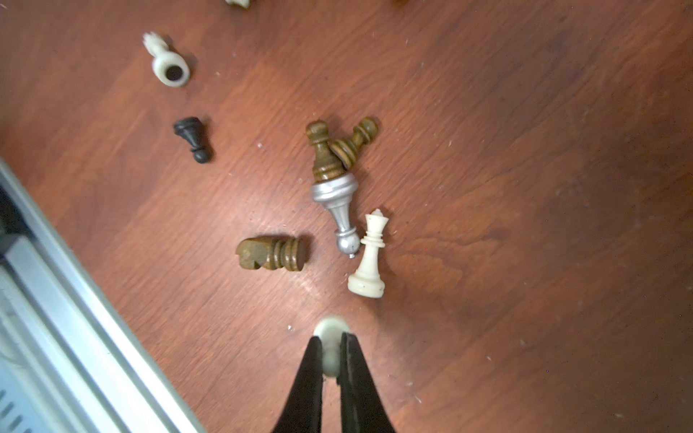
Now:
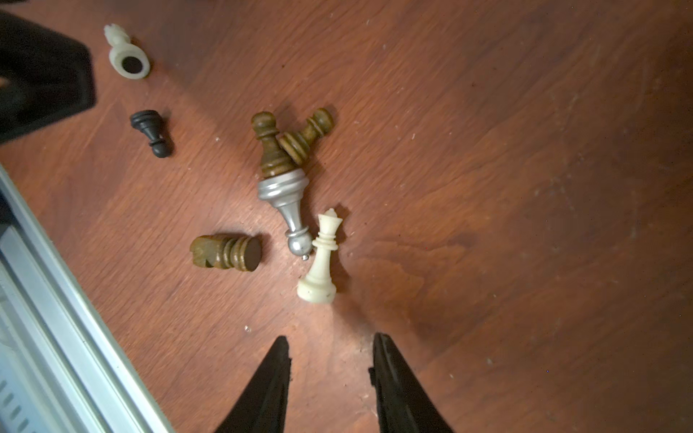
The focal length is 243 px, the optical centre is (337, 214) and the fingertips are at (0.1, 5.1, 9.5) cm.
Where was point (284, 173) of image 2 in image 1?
[338, 177]
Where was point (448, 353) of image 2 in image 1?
[485, 337]
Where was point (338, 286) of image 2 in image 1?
[384, 281]
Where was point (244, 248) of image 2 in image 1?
[296, 248]
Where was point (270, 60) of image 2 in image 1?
[314, 72]
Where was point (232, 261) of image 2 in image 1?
[282, 261]
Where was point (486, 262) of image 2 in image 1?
[517, 254]
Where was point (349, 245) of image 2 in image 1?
[392, 242]
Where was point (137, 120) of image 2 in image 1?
[181, 127]
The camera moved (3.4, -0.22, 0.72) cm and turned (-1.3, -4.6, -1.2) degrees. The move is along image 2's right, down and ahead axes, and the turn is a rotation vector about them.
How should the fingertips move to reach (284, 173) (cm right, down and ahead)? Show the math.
Same point in image 1: (338, 177)
Lens distortion: small
Corrected for the turn = (338, 177) rotated by (1.3, 4.6, 1.2) degrees = (358, 171)
Parallax in x = 358 - 284 = 74 px
Pixels from centre = 358 - 337 = 21 px
Depth = (focal length × move right - pixels from centre × move ahead) / parallax = (243 × 3.4 - 21 × 0.72) / 74 = (826.2 - 15.12) / 74 = 811.08 / 74 = 11.0 cm
Right of the camera ≈ -2.4 cm
Down from the camera ≈ -1.7 cm
Offset = (right, down, depth) - fingertips = (-2.4, -1.7, 11.0) - (0.1, 5.1, 9.5) = (-2.5, -6.8, 1.5) cm
If I closed now, would that point be between the fingertips? no
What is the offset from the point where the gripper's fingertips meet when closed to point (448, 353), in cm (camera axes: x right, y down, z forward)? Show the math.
Same point in image 1: (485, 337)
Lens distortion: small
Corrected for the turn = (485, 337) rotated by (1.3, 4.6, 1.2) degrees = (508, 340)
Parallax in x = 508 - 448 = 60 px
Pixels from centre = 508 - 337 = 171 px
Depth = (focal length × move right - pixels from centre × move ahead) / parallax = (243 × 3.4 - 171 × 0.72) / 60 = (826.2 - 123.12) / 60 = 703.08 / 60 = 11.7 cm
Right of the camera ≈ 5.4 cm
Down from the camera ≈ 6.3 cm
Offset = (right, down, depth) - fingertips = (5.4, 6.3, 11.7) - (0.1, 5.1, 9.5) = (5.3, 1.2, 2.2) cm
If I closed now, would that point be between the fingertips? no
